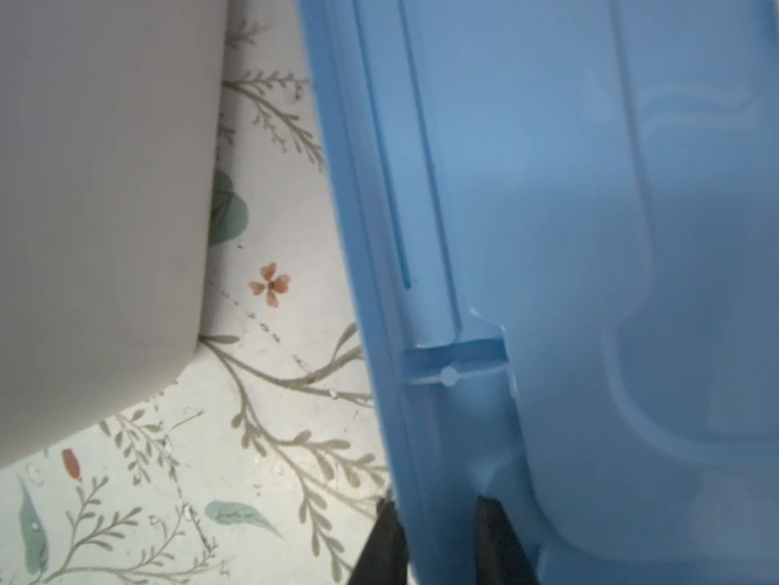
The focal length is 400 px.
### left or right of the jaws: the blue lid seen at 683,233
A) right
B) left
A

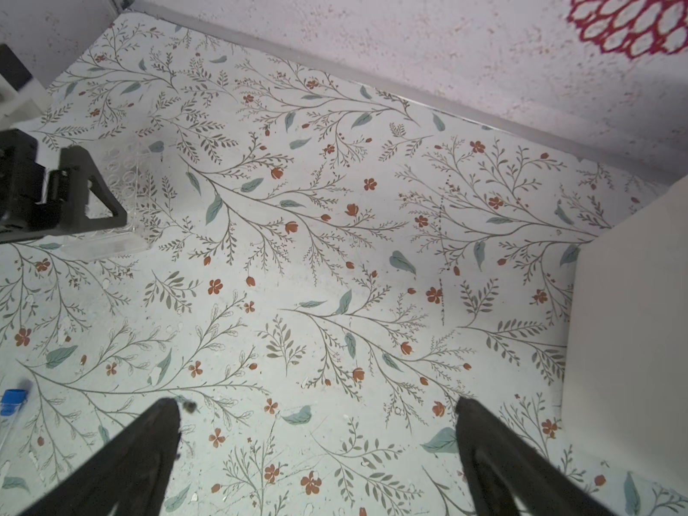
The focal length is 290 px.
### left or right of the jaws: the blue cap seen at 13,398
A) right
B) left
B

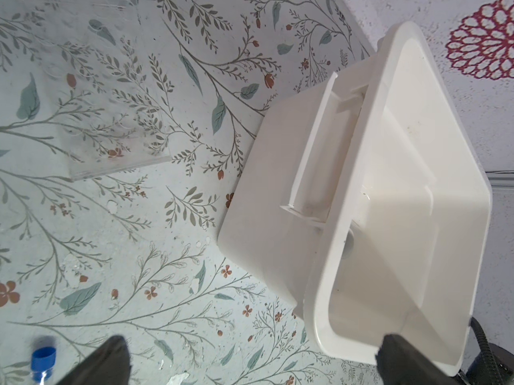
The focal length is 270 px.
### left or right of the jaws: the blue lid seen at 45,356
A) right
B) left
B

